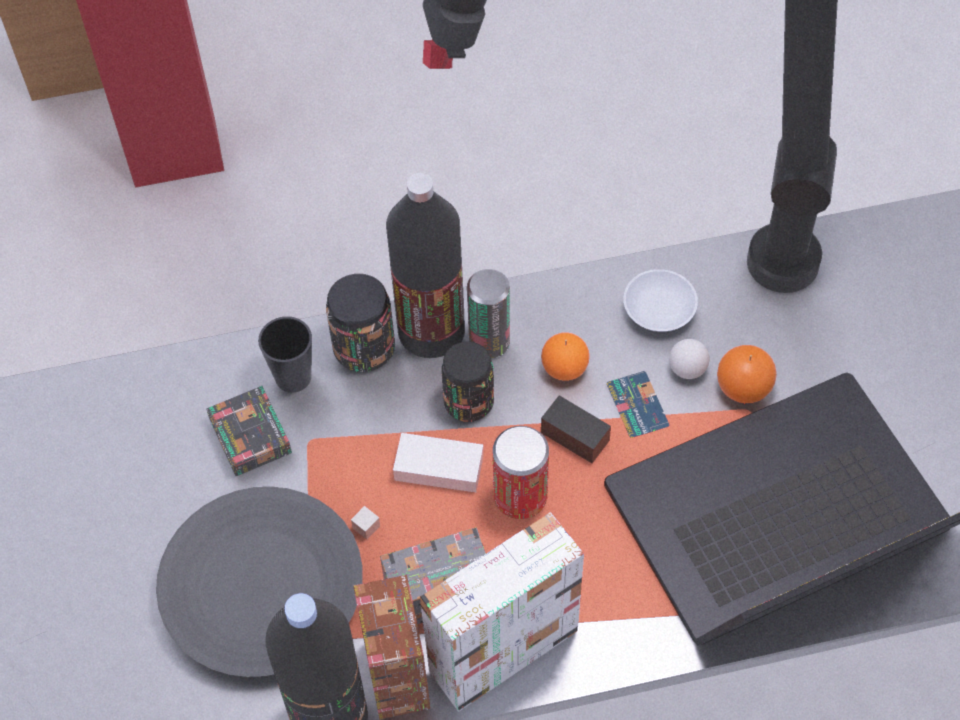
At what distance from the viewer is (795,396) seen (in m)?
2.126

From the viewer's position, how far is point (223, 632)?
198.3 cm

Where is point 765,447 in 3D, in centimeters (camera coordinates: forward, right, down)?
(208.9, 35.2, 10.8)

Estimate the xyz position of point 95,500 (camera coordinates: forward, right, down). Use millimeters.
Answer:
(2083, -472, 173)

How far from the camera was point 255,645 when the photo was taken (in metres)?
1.972

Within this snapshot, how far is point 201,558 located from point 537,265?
4.601 ft

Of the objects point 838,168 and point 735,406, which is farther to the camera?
point 838,168

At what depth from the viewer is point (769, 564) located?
6.582 ft

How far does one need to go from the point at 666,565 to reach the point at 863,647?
0.991 meters

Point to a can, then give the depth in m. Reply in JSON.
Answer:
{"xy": [489, 311], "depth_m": 2.080}

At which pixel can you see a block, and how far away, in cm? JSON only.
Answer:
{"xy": [575, 429], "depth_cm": 207.8}

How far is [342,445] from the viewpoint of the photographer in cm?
211.5

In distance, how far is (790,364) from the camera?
2167mm

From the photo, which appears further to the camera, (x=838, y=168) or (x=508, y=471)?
(x=838, y=168)

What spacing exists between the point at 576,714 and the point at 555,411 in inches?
35.37

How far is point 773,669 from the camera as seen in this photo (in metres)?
2.852

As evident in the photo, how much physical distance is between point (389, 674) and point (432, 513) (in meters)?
0.290

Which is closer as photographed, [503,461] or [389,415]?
[503,461]

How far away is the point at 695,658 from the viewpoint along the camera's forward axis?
1962 mm
